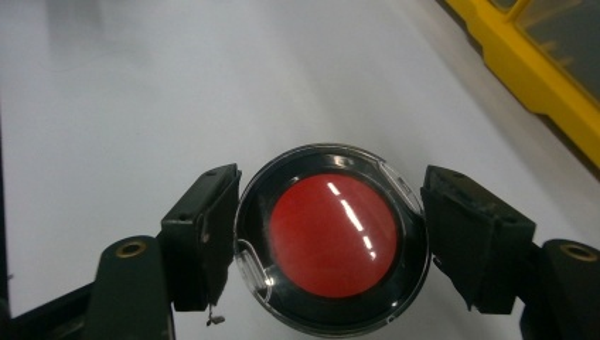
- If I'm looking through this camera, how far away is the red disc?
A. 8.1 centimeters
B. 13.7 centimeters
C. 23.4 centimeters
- A.
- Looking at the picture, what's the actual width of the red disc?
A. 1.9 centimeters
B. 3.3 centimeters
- B.
